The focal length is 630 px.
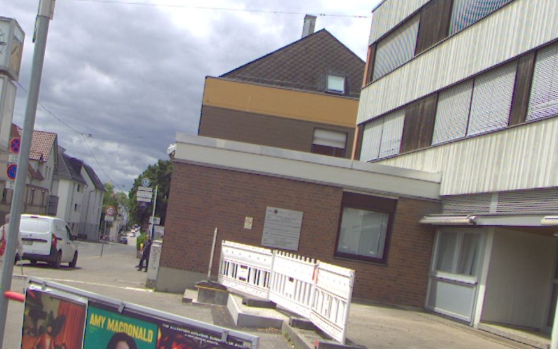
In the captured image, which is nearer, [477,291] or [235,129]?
[477,291]

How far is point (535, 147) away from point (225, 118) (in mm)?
24254

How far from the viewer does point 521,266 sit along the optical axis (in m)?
15.4

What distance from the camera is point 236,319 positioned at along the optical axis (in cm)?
1168

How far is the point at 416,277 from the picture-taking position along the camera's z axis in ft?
58.1

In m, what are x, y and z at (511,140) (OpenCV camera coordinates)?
(5.11, -0.68, 15.19)

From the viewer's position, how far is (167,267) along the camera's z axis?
55.5ft

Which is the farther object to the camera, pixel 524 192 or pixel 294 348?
pixel 524 192

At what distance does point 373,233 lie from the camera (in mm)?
18077

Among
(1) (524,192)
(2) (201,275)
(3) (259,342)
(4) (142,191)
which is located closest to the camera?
(3) (259,342)

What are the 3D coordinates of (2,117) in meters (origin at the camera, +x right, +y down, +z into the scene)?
(-5.35, -1.09, 11.72)

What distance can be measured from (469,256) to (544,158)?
15.7ft

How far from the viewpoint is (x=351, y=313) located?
8.56 metres

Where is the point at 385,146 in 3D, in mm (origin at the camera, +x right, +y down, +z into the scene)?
(3600, -871, 22940)

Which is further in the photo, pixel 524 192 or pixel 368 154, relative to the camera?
pixel 368 154

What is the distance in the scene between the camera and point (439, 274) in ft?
56.9

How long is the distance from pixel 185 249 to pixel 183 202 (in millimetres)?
1239

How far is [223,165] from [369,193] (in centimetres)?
403

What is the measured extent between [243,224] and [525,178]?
687cm

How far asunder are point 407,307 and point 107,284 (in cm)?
853

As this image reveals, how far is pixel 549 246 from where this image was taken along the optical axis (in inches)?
613

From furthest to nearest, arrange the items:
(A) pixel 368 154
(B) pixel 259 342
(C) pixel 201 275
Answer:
(A) pixel 368 154
(C) pixel 201 275
(B) pixel 259 342

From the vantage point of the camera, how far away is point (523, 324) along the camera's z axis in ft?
50.1
